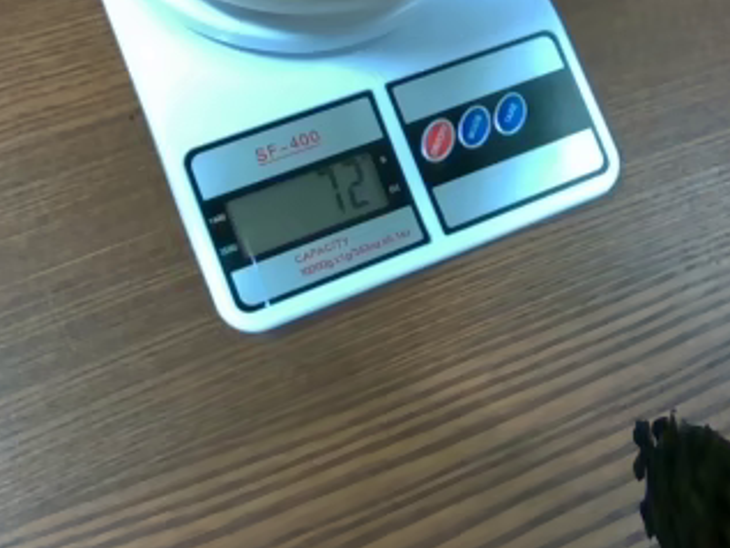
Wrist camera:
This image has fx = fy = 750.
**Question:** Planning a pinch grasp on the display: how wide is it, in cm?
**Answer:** 1.9

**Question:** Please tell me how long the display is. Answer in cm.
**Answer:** 5.1

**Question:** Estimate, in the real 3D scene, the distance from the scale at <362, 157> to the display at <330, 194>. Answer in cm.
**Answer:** 1.7

